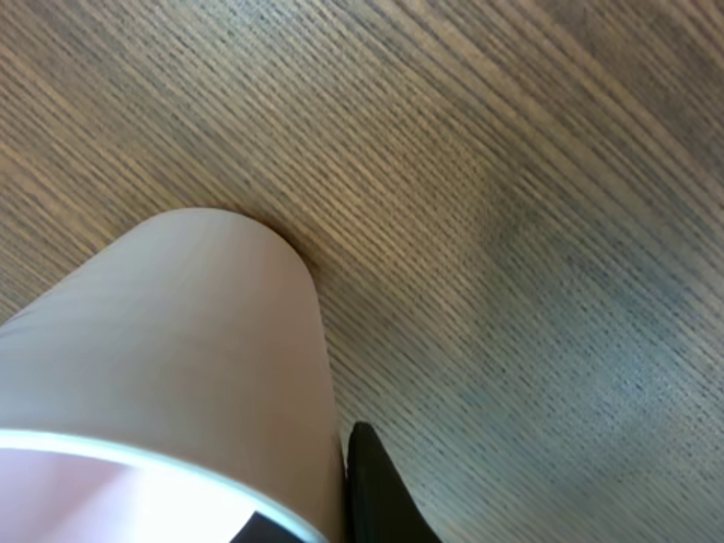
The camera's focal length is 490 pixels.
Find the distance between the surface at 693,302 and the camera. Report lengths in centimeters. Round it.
roughly 13 cm
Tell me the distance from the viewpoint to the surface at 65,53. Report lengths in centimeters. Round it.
roughly 12 cm
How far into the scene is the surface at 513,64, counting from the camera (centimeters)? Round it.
roughly 11 cm
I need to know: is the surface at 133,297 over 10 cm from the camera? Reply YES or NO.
NO
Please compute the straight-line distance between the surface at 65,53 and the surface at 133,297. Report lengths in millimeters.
roughly 83 mm
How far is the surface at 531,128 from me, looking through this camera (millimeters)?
roughly 120 mm
